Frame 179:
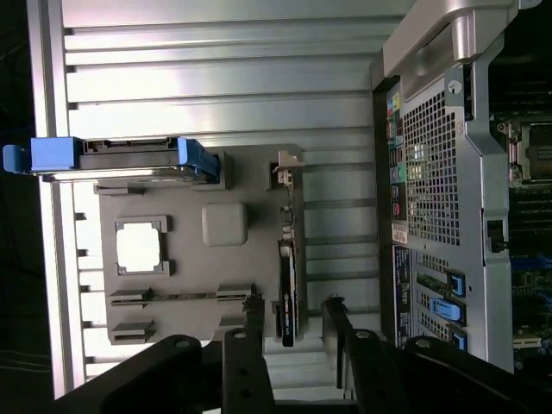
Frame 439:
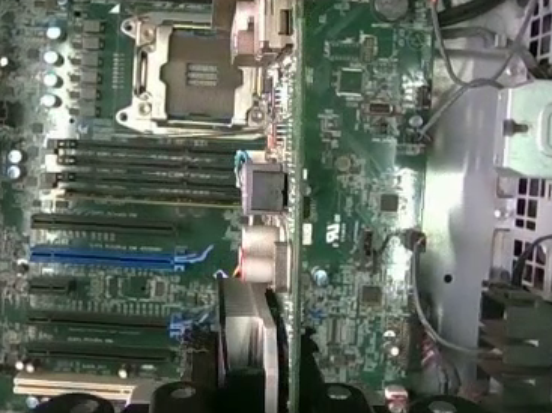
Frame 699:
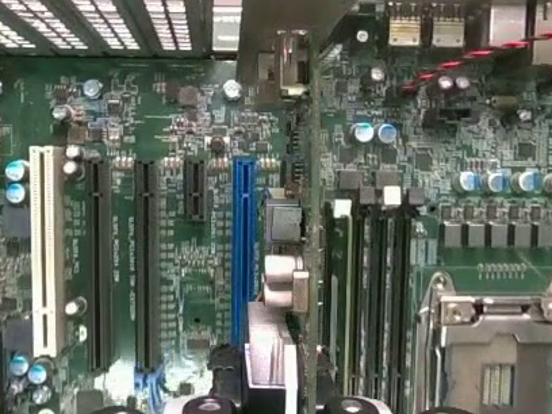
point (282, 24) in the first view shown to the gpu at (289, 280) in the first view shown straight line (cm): 26.8
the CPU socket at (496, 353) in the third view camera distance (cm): 24.1
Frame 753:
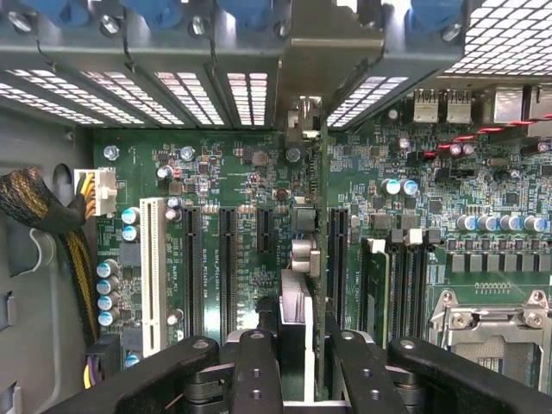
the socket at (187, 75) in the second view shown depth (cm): 35.5
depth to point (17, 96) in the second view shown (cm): 34.8
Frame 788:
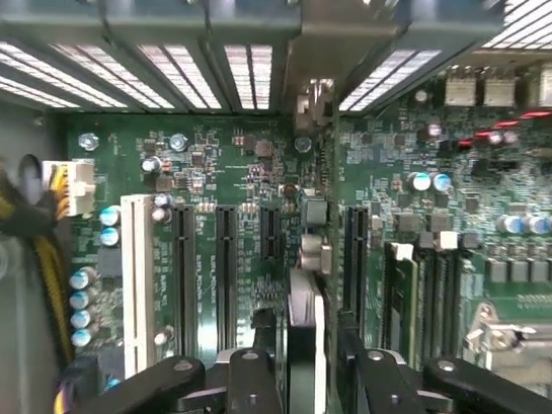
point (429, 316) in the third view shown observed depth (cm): 23.7
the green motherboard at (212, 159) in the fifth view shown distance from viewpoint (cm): 18.7
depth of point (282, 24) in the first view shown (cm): 36.1
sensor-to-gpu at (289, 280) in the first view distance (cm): 28.9
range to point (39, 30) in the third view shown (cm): 17.6
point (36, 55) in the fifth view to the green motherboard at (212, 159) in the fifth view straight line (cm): 9.4
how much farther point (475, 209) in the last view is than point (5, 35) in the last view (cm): 10.5
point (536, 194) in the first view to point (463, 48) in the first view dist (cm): 22.7
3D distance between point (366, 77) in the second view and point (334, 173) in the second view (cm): 6.2
